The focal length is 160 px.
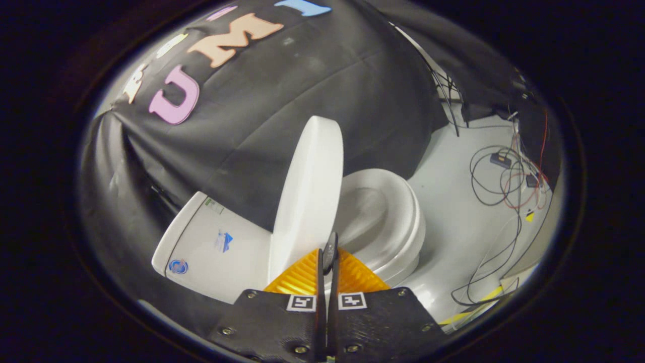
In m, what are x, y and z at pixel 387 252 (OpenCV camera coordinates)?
(0.116, 0.143, 0.282)

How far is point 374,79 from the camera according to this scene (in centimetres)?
52.7

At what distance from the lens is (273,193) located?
79.8cm

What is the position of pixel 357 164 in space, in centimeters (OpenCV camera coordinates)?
(14.0, -12.7, 76.1)

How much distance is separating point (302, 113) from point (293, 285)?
0.662m

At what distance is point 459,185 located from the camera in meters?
0.600

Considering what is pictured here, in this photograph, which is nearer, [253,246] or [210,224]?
[210,224]

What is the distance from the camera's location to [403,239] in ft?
0.900

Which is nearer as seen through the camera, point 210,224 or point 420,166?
point 210,224

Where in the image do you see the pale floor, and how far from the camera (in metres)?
(453, 222), 0.512 metres

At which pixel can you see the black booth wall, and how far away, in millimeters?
(282,91), 528 millimeters

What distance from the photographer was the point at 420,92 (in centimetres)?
59.8

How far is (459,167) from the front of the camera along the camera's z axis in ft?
2.151

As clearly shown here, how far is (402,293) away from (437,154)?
1.028 metres

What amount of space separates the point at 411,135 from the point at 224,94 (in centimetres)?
90.9

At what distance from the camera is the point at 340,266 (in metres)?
0.107

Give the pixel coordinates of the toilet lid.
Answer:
(308, 194)

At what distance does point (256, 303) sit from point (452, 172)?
94.1 cm

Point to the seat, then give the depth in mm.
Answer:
(385, 222), 330 mm

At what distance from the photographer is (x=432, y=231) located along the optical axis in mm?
566

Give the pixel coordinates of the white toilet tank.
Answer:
(212, 247)

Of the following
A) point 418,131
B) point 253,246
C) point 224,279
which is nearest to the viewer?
point 224,279
